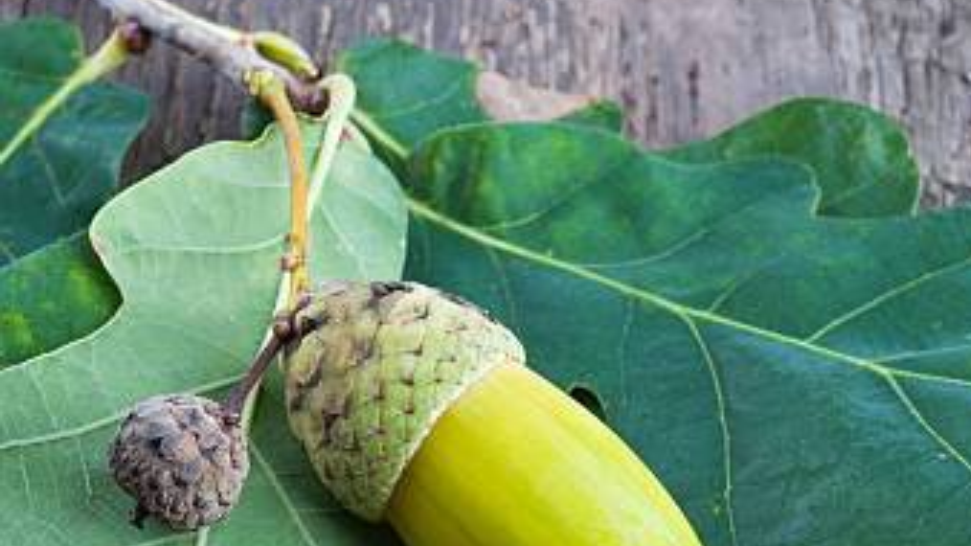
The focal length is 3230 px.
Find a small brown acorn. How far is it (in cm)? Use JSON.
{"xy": [179, 461], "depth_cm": 19.3}
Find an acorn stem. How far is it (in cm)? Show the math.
Location: (294, 173)
Opposite edges: (268, 70), (305, 291)
Span in pixels = √((305 - 268)² + (291 - 70)²) = 224 px
True span ≈ 1.5 cm
Depth = focal length × true span / span in pixels = 3230 × 1.5 / 224 = 21.6 cm
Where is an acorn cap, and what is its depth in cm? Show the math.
Location: (380, 380)
Opposite edges: (314, 466), (449, 297)
Span in pixels = √((449 - 314)² + (466 - 297)²) = 216 px
True span ≈ 1.3 cm
Depth = focal length × true span / span in pixels = 3230 × 1.3 / 216 = 19.4 cm
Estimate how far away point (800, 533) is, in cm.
20.5
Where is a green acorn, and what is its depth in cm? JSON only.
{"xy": [504, 492], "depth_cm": 19.4}
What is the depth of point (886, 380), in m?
0.210
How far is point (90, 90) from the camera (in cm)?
23.7
